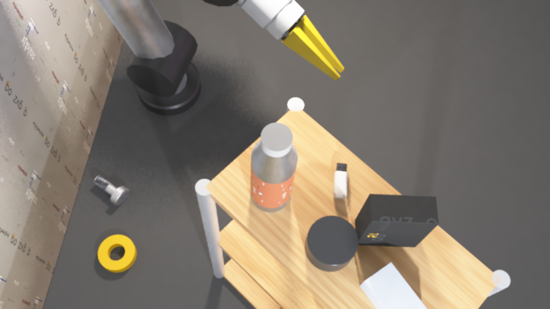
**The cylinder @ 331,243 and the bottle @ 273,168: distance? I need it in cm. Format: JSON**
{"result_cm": 11.9}

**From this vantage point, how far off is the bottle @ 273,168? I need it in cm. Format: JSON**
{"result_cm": 54.4}

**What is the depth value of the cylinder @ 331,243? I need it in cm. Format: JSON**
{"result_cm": 60.4}

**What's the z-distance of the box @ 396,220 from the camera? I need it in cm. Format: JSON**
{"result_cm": 55.9}

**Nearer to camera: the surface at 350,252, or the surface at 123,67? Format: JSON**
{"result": "surface at 350,252"}

